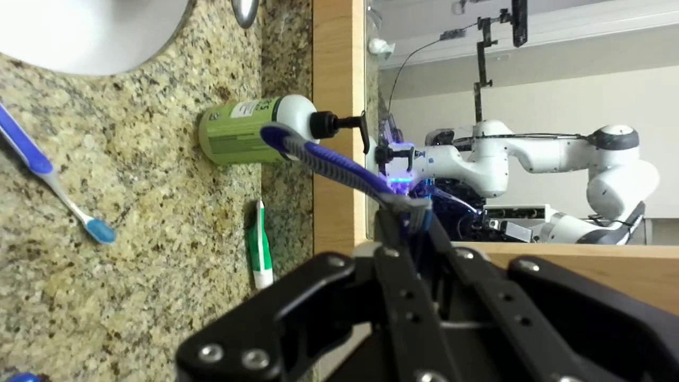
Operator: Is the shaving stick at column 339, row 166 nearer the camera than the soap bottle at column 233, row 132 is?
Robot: yes
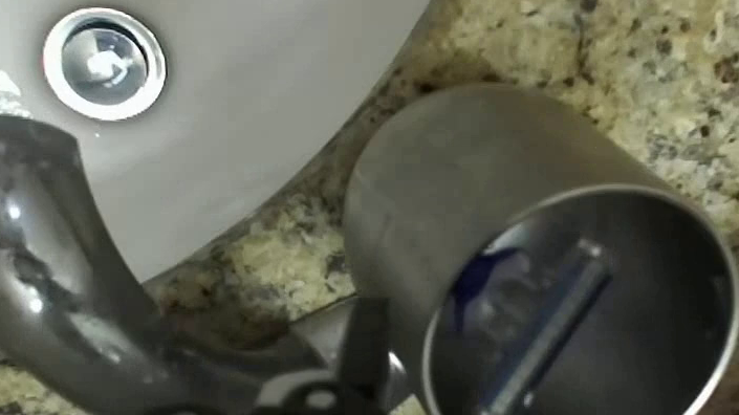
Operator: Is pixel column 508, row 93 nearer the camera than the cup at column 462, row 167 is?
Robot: no
